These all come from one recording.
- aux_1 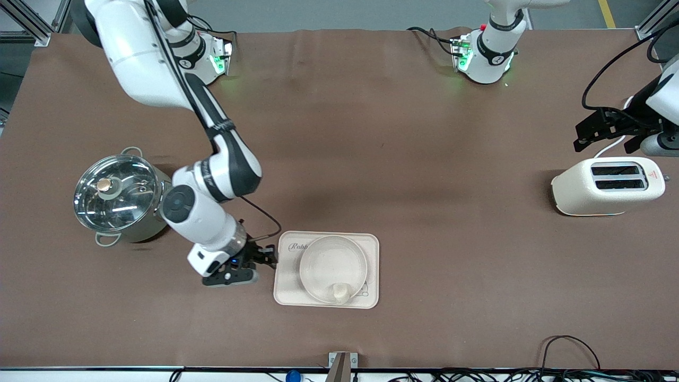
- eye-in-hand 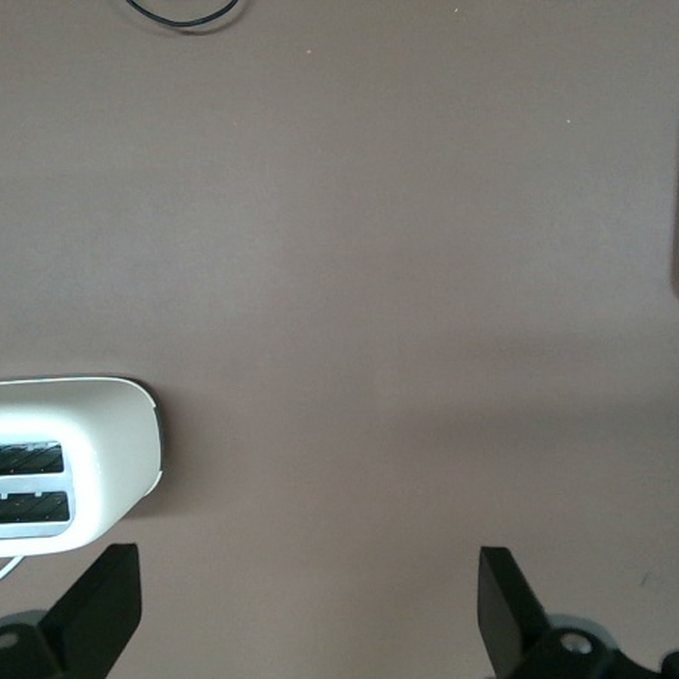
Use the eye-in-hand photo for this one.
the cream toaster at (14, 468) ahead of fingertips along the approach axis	327 mm.
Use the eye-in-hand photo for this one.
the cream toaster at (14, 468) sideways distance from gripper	Left 277 mm.
